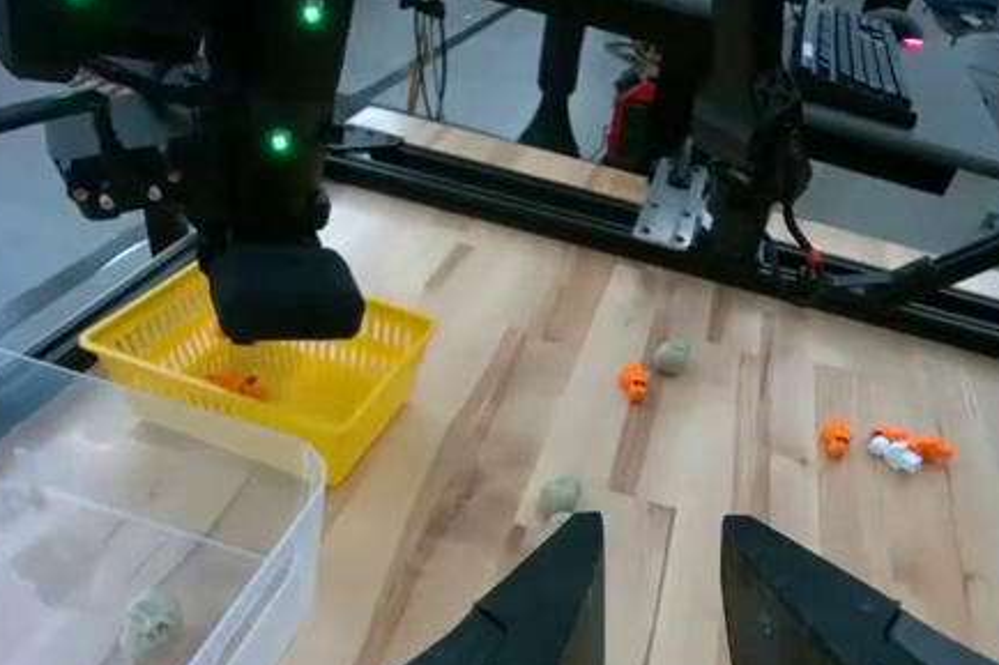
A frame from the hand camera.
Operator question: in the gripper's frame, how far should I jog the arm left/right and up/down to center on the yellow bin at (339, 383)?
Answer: left by 17.3 cm; down by 8.4 cm
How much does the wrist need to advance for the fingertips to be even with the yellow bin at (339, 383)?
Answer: about 34.8 cm
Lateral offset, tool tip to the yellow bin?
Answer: left by 17.3 cm
